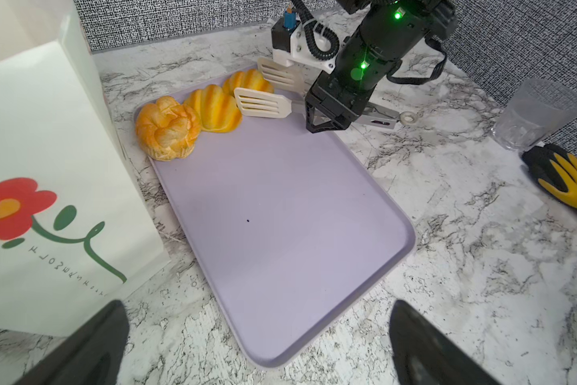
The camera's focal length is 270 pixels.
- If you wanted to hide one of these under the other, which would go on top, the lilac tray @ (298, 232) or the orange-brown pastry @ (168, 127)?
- The lilac tray
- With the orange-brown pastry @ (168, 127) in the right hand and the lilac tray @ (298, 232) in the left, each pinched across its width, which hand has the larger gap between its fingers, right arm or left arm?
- Left arm
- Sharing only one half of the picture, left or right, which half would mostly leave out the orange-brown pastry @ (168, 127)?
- Right
